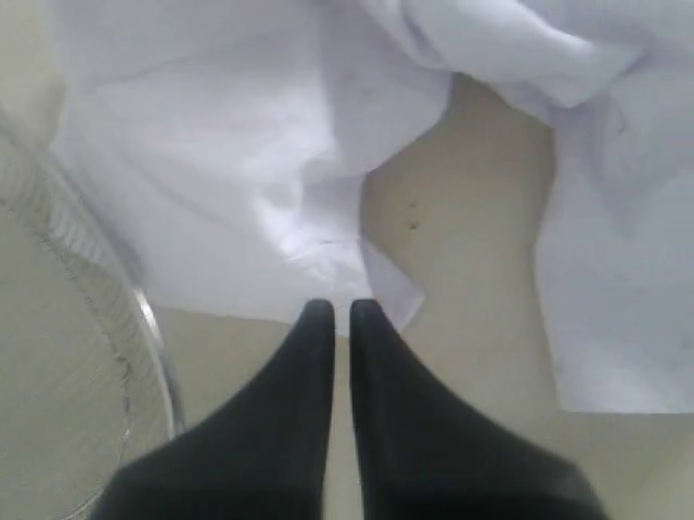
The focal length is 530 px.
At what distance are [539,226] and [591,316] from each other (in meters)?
0.05

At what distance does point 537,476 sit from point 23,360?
28.3cm

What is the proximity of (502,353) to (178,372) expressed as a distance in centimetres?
16.1

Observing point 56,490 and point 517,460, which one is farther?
point 56,490

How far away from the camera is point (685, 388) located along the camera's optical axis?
0.794ft

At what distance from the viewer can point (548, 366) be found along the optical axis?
26.0 cm

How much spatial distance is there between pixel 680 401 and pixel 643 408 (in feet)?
0.05

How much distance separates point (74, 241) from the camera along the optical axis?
0.929ft

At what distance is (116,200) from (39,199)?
0.156 feet

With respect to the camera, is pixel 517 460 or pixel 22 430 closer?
pixel 517 460

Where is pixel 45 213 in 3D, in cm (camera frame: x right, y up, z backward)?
(-15.9, 1.2, -28.6)

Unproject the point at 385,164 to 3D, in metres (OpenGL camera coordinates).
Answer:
(0.021, 0.038, -0.280)

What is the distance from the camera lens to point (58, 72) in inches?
11.78

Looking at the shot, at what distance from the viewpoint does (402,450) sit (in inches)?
2.64

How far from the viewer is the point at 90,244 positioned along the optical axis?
0.28 meters

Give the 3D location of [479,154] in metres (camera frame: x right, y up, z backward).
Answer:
(0.070, 0.043, -0.279)

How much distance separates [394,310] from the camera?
0.871 feet

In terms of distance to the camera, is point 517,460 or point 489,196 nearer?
point 517,460

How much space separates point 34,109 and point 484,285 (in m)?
0.26

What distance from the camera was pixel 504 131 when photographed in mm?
281

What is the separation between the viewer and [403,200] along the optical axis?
27.7 centimetres
